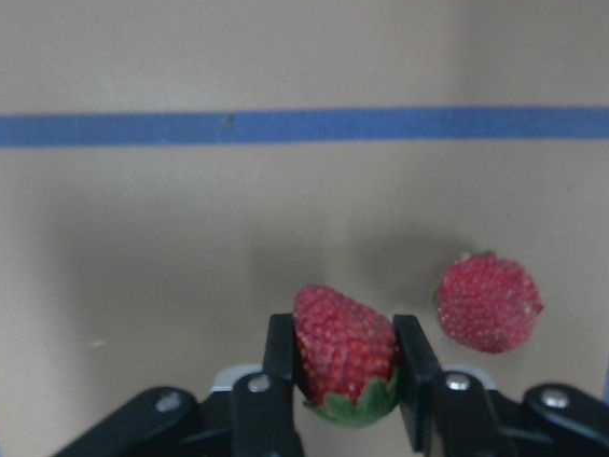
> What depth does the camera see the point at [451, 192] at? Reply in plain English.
Relative to the camera, the point at [451, 192] sits at a depth of 16.2 cm.
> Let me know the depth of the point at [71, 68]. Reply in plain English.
The point at [71, 68] has a depth from the camera of 15.0 cm.
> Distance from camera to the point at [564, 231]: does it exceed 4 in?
Yes.
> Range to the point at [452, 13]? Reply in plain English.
In this image, the depth of the point at [452, 13] is roughly 14.6 cm.
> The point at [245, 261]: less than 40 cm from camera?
Yes.
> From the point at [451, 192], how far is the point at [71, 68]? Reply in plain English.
The direct distance between the point at [451, 192] and the point at [71, 68] works out to 12.3 cm.
